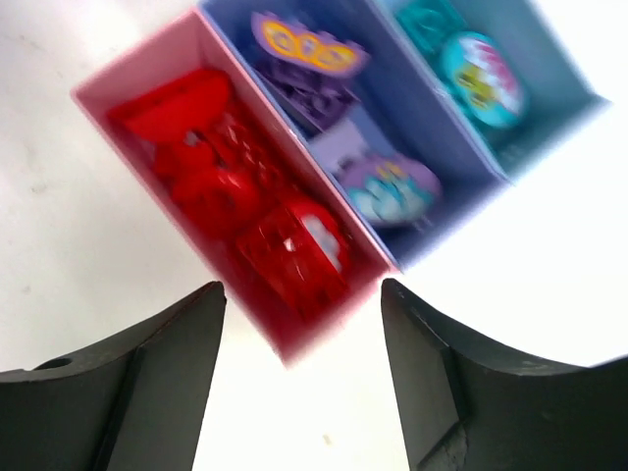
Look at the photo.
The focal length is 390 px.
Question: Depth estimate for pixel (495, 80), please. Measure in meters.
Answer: 0.242 m

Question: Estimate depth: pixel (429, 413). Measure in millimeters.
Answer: 85 mm

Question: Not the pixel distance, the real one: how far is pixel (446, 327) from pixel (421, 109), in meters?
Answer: 0.161 m

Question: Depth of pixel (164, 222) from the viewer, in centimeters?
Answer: 25.4 cm

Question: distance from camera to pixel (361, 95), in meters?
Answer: 0.263 m

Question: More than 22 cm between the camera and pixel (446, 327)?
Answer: no

